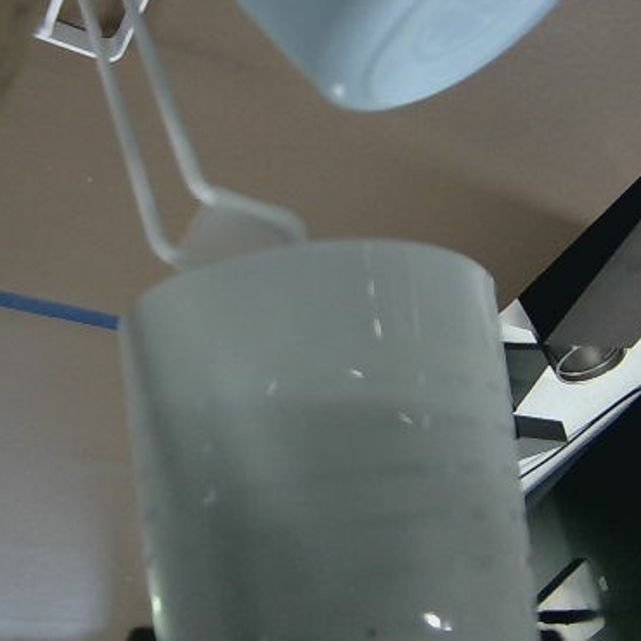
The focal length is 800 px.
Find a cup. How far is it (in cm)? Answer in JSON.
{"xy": [321, 407], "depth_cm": 10.5}
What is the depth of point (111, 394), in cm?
43.7
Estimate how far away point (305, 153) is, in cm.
35.0
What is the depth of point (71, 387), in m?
0.425
